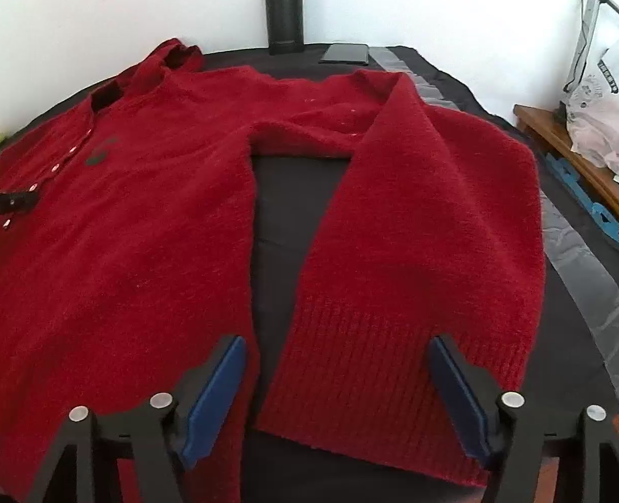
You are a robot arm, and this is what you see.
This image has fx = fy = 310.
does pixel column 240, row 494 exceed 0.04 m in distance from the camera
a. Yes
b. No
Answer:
a
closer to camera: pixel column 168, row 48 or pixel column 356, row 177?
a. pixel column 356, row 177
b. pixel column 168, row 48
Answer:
a
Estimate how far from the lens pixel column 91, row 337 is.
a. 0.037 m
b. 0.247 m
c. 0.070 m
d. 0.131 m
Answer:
d
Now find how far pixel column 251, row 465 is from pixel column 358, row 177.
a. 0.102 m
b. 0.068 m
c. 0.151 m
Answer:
c
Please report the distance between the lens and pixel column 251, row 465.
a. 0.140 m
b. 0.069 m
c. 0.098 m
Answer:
c
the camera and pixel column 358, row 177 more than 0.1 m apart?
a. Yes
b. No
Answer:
a
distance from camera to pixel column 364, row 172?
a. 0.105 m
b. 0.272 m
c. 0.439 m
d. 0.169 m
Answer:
d
